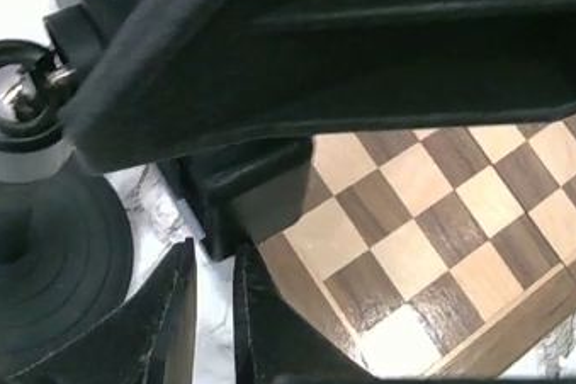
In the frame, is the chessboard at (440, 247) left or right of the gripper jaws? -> right
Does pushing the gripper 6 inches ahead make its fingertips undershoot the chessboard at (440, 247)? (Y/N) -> N
